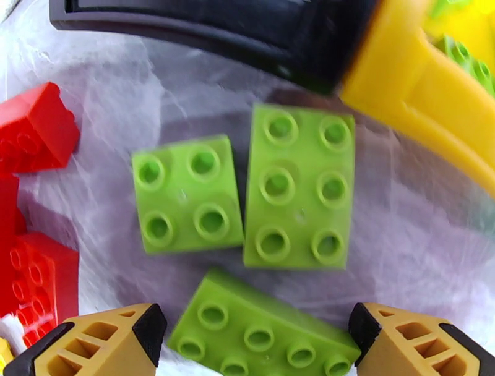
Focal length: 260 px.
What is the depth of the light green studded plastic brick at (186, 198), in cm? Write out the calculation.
Real span ≈ 3.1 cm
Opposite edges: (179, 142), (194, 249)
Span in the image = sqrt((194 - 179)^2 + (249 - 142)^2) = 108 px
Distance from the camera = focal length * real span / span in the image = 260 * 3.1 / 108 = 7.5 cm
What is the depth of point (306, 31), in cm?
5.5
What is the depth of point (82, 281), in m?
0.093
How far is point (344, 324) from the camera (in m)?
0.093
